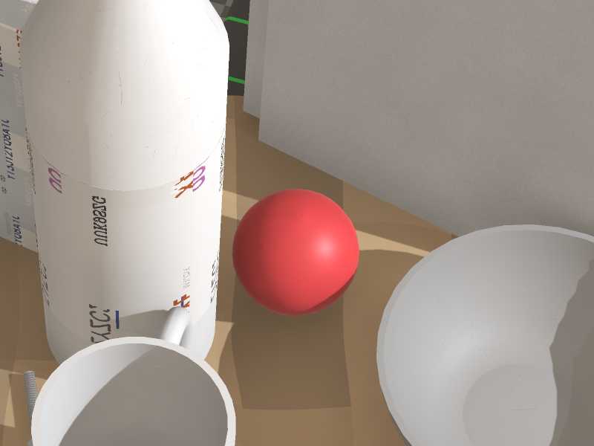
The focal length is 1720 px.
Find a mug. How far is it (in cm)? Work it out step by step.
Position in the image: (136, 394)
Edges: (50, 376), (219, 376)
Span in the image = 219 - 50 = 169 px
Actual span ≈ 6.3 cm
Distance = focal length × actual span / span in the image = 1720 × 6.3 / 169 = 64.1 cm
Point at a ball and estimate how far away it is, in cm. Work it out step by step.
Position in the image: (295, 252)
Edges: (232, 252), (358, 252)
Span in the image = 358 - 232 = 126 px
Actual span ≈ 5.6 cm
Distance = focal length × actual span / span in the image = 1720 × 5.6 / 126 = 76.4 cm
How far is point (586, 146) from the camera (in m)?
0.725
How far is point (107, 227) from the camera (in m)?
0.651
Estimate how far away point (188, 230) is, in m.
0.669
